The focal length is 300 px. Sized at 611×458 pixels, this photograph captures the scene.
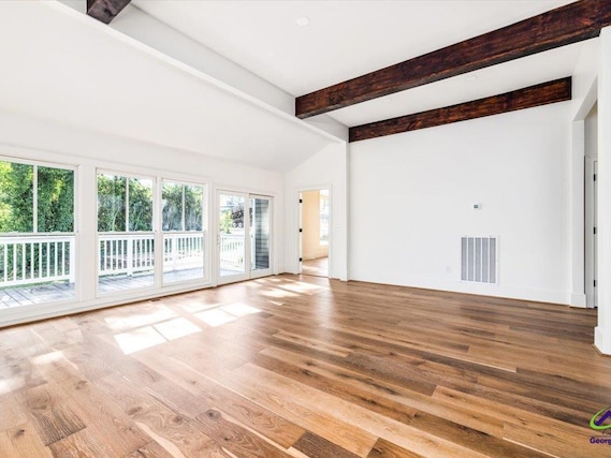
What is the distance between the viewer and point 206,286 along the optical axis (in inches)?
215

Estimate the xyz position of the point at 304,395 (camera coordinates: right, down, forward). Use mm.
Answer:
(-9, 1102, 1962)

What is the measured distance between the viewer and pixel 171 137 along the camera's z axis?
4.60m

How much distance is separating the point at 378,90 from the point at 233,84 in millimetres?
1867

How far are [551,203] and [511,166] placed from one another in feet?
2.45

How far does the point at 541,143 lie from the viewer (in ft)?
14.3

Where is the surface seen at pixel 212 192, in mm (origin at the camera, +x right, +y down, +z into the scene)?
(-1774, -691, 5582)

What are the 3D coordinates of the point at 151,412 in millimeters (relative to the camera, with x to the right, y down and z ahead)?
(-930, 1110, 1778)

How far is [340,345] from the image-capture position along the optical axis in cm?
278

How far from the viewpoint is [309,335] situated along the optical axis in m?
3.05

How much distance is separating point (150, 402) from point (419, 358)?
205 cm

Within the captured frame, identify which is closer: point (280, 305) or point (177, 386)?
point (177, 386)

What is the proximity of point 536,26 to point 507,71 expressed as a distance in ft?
3.33

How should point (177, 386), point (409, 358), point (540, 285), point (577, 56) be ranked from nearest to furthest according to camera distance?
1. point (177, 386)
2. point (409, 358)
3. point (577, 56)
4. point (540, 285)

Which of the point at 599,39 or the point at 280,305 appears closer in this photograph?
the point at 599,39

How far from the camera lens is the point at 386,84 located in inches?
151

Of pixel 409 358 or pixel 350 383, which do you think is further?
pixel 409 358

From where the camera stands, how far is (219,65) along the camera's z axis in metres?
3.49

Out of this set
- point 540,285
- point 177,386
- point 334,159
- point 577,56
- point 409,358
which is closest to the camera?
point 177,386

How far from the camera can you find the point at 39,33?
264 cm

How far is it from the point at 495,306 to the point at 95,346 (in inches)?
190

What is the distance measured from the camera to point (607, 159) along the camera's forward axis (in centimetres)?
262

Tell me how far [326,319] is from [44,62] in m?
4.02
